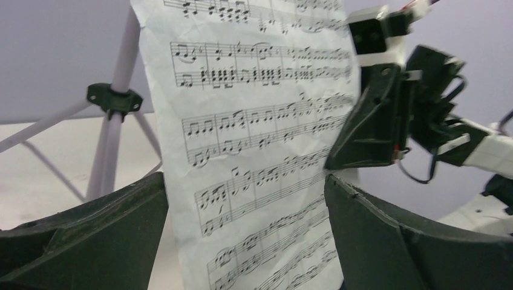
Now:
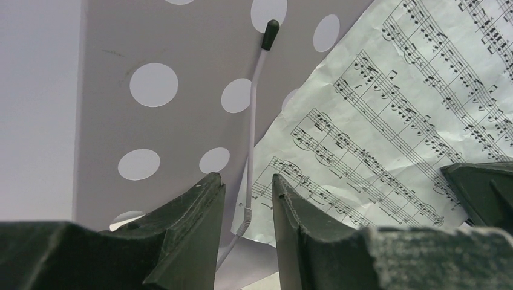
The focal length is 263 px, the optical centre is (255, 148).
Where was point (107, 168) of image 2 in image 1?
out of view
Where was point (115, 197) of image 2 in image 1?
out of view
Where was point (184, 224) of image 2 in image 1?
on the gripper
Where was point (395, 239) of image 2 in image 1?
on the gripper
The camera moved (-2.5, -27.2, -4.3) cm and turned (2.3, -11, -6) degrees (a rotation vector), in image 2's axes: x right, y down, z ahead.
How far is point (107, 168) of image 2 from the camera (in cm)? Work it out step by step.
Same point in image 1: out of view, so can't triangulate
Depth ≈ 12.2 cm
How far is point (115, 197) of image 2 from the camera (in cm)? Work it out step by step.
Same point in image 1: out of view, so can't triangulate
Depth ≈ 13.3 cm
